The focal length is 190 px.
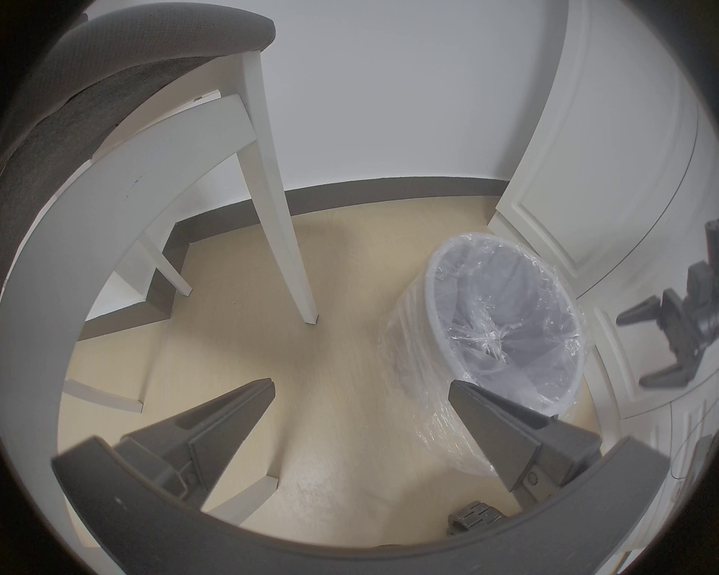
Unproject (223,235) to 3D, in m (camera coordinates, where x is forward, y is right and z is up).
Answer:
(0.545, -0.448, 0.175)

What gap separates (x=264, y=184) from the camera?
0.488 feet

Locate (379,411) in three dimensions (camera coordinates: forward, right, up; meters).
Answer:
(0.318, 0.037, -0.226)

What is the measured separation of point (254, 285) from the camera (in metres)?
0.450

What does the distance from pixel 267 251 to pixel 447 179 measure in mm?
696

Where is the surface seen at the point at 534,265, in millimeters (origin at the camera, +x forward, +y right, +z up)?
(204, 235, 31)

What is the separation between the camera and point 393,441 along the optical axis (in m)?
0.288

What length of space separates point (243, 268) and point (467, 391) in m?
0.553

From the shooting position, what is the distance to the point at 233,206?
0.495m

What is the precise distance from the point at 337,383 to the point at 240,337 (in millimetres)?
232

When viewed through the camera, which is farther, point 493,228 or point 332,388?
point 493,228

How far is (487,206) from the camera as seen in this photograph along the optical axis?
72.6cm

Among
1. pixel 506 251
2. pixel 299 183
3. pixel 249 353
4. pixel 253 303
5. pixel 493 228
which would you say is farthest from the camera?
pixel 493 228

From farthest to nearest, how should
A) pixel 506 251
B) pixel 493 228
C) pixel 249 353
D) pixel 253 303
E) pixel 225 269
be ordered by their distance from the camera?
pixel 493 228
pixel 225 269
pixel 253 303
pixel 249 353
pixel 506 251

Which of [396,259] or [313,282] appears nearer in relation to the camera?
[313,282]

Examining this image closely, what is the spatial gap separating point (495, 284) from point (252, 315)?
0.479 m

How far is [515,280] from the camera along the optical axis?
0.229m

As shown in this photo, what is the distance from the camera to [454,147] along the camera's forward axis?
547 mm

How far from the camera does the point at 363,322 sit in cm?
41.5

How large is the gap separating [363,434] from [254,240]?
0.574m

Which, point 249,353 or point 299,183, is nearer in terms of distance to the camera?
point 249,353

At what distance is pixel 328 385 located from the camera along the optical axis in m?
0.339

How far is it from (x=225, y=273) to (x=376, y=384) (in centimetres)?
47.3
